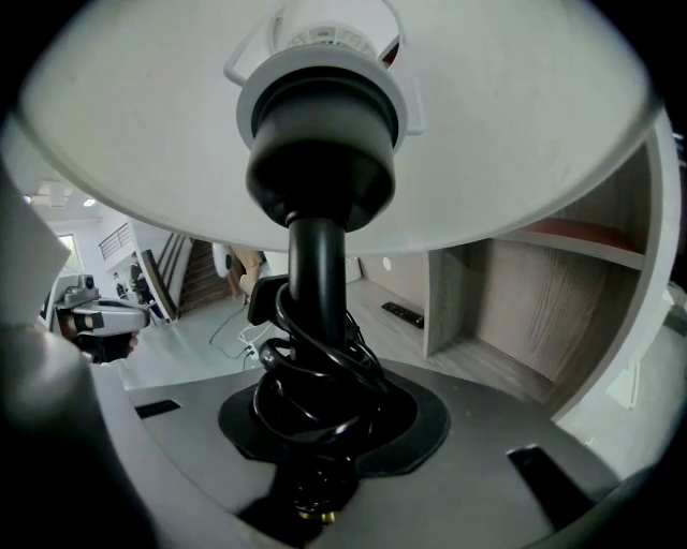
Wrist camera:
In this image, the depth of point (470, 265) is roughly eleven inches.
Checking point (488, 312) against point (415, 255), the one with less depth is point (488, 312).
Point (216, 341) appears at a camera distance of fifty-two inches.
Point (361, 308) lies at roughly twenty-two inches from the camera.
